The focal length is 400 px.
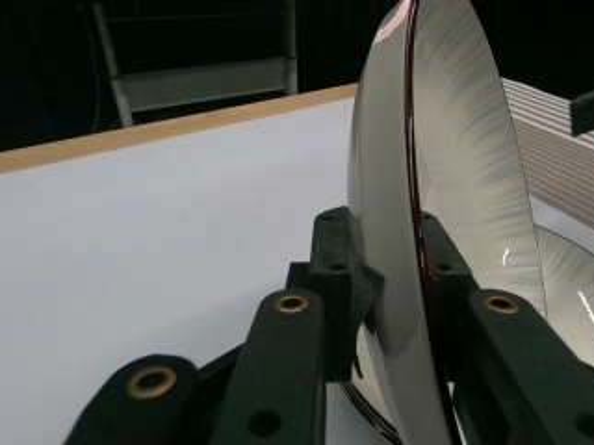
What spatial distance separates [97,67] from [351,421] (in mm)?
1695

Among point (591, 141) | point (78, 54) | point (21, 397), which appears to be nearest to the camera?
point (21, 397)

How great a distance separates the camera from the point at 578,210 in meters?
0.34

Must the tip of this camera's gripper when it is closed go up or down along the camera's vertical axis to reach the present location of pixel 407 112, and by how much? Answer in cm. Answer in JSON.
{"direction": "up", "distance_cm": 2.9}

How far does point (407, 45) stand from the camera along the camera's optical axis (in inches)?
3.25

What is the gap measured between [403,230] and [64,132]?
1798mm

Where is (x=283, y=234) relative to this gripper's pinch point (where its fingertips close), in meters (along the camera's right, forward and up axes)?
(-0.030, 0.205, -0.002)

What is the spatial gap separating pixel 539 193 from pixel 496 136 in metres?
0.21

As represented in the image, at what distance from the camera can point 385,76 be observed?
0.08 metres

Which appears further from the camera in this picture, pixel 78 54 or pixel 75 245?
pixel 78 54

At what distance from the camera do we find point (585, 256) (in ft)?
0.76

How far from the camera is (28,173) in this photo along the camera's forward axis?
0.40 meters

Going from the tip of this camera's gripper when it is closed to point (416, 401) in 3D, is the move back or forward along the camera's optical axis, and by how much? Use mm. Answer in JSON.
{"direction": "back", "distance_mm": 36}

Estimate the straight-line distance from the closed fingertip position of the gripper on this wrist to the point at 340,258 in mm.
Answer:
27

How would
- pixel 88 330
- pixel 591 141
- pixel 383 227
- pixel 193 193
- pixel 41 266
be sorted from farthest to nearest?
pixel 591 141, pixel 193 193, pixel 41 266, pixel 88 330, pixel 383 227

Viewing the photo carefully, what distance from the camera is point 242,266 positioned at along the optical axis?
0.29 m

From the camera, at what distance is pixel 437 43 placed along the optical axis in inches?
6.43

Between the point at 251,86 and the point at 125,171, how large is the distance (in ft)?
5.07

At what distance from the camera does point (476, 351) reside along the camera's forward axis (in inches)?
2.64

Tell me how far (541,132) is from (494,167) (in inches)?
13.42

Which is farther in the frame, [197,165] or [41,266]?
[197,165]

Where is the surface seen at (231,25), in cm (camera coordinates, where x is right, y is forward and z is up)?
(-26.8, 168.6, 81.6)

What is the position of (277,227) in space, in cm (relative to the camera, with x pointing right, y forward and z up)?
(-1.5, 32.6, -0.4)

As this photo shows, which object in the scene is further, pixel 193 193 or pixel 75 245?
pixel 193 193

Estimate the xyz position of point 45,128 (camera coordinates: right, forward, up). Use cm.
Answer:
(-89.8, 152.4, 33.7)

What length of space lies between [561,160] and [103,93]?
1.64 metres

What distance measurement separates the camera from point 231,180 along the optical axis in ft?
1.25
